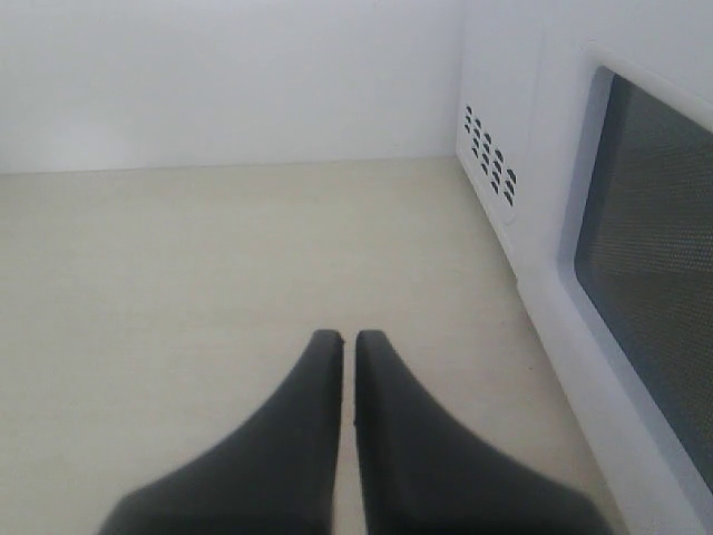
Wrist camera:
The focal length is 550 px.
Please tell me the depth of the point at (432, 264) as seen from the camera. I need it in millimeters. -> 490 millimeters or so.
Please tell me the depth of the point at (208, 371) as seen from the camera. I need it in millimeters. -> 386 millimeters or so.
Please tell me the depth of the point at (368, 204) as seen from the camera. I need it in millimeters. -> 588 millimeters or so.
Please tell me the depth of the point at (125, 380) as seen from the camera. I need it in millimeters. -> 381 millimeters or so.
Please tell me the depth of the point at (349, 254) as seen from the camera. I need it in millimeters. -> 507 millimeters or so.
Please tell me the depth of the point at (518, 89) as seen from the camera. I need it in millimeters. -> 411 millimeters or so.
